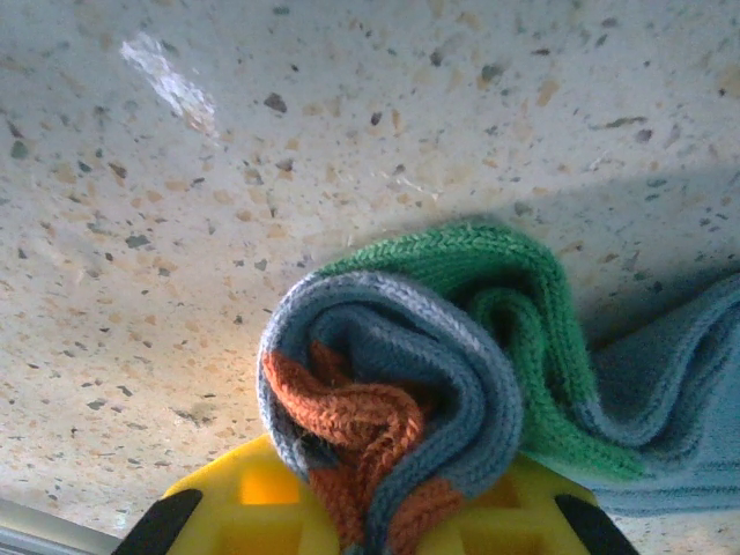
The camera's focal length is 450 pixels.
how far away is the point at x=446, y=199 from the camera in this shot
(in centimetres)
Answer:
7.1 centimetres
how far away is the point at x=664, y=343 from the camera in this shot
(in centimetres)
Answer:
8.1 centimetres
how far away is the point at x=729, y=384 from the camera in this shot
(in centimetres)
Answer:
8.4 centimetres
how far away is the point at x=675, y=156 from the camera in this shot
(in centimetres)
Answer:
6.7 centimetres
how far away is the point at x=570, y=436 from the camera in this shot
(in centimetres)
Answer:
7.4 centimetres
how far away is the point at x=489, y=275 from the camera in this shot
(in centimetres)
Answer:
7.4 centimetres
